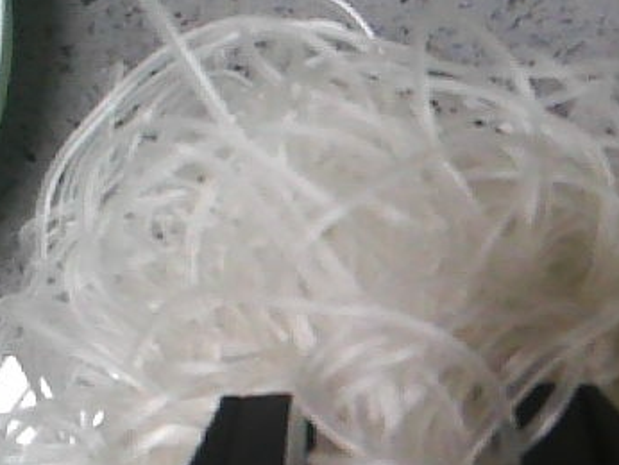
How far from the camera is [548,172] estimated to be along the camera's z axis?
0.131 metres

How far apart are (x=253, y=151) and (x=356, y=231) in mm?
25

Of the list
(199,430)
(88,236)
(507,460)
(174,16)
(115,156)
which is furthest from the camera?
(174,16)

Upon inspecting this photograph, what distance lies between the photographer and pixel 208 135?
0.147m

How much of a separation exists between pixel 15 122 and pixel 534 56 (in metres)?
0.124

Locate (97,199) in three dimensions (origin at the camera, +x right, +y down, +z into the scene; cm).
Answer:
(-4.2, -0.7, 18.0)

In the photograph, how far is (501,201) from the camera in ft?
0.416

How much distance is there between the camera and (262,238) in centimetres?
13.1

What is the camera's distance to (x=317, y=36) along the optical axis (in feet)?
0.678

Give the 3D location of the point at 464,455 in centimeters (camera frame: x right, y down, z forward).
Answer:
(1.8, 2.5, 10.0)

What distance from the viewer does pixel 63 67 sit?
21.8cm

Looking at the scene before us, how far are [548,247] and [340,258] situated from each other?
3.1 cm

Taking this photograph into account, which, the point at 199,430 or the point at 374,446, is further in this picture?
the point at 199,430

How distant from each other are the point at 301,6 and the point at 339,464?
140 millimetres

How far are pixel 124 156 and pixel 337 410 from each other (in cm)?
10.1

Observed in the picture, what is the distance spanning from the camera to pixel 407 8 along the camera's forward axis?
0.210m

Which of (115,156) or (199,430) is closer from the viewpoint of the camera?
(199,430)

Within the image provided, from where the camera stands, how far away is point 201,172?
5.80 inches

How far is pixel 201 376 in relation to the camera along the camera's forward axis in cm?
13.0

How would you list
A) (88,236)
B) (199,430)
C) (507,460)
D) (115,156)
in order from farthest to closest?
(115,156) → (88,236) → (199,430) → (507,460)

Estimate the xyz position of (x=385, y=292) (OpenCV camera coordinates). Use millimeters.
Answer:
(10, 8, 118)

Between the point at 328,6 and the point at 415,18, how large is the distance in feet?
0.070
